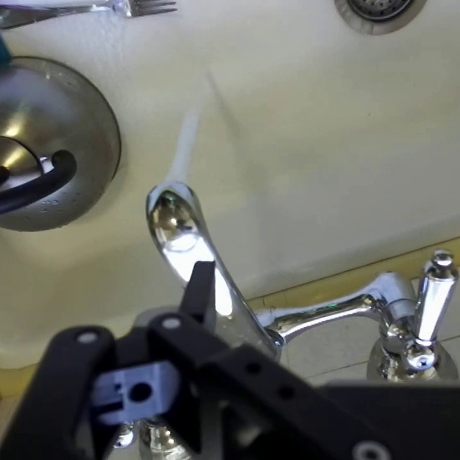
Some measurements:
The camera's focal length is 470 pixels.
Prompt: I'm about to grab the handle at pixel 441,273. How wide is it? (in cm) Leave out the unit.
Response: 1.7

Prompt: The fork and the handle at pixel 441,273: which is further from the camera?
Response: fork

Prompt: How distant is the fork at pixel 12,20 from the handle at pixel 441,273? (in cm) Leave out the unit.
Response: 52.1

